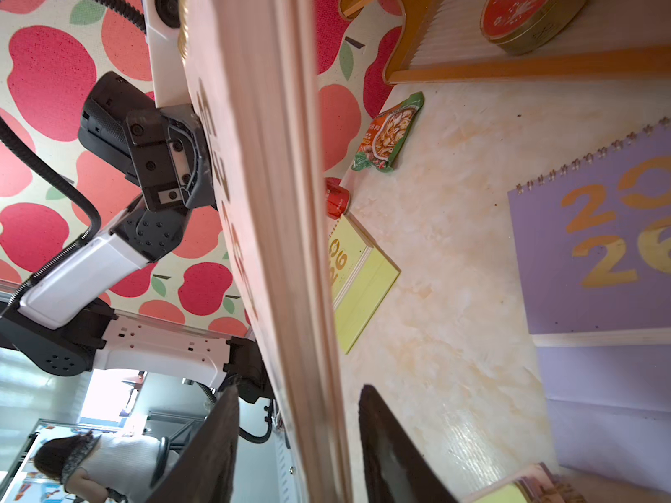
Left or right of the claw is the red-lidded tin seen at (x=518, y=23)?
right

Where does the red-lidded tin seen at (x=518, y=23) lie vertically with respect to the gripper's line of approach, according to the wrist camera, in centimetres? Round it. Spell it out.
up by fifteen centimetres

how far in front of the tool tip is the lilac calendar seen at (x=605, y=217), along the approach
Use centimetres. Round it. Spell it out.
fourteen centimetres

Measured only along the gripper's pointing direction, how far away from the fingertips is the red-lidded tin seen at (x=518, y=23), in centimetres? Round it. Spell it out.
thirty-one centimetres

